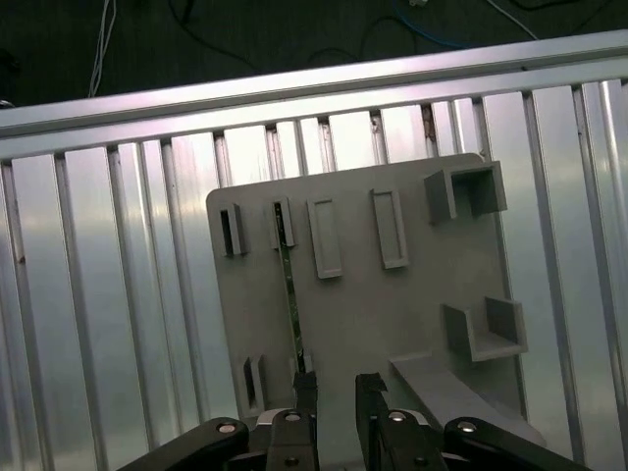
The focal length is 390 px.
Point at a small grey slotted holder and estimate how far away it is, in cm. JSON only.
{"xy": [393, 244], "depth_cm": 27.3}
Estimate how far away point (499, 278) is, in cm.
28.4
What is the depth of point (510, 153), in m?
0.293
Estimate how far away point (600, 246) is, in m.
0.294
